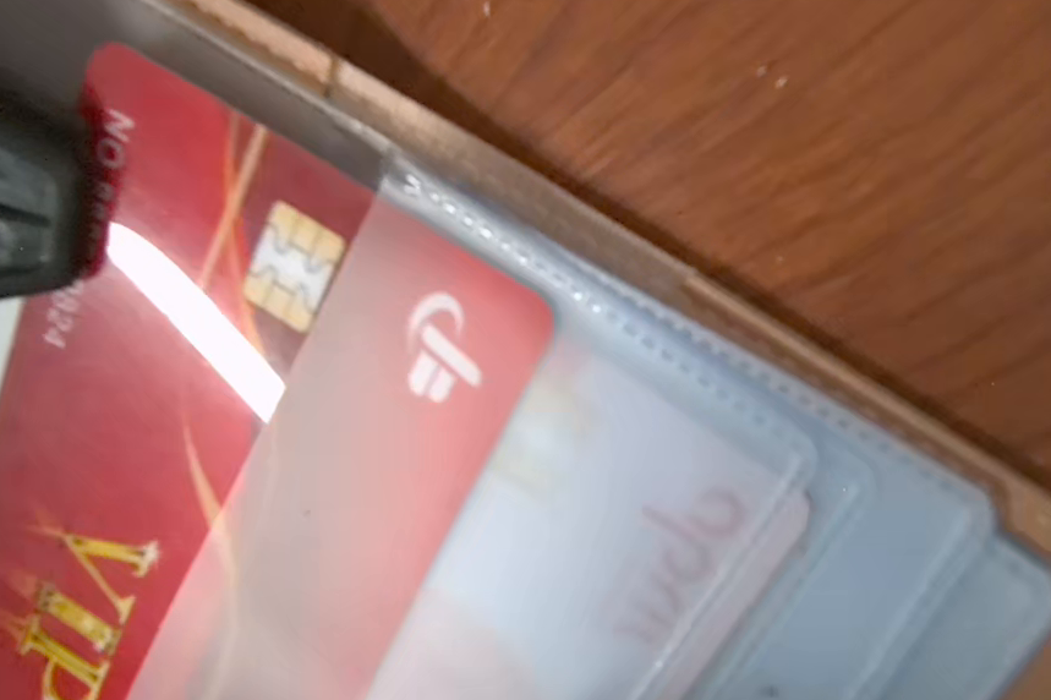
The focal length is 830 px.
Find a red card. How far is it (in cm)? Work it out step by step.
Position in the image: (153, 355)
Opposite edges: (5, 374), (234, 480)
Size in the image = √((234 − 5)² + (480 − 374)²) = 252 px
Real size ≈ 3.2 cm
Depth = focal length × real size ÷ size in the image = 830 × 3.2 ÷ 252 = 10.5 cm
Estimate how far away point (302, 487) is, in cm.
9.5
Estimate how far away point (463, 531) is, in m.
0.092
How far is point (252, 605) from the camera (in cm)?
10.0
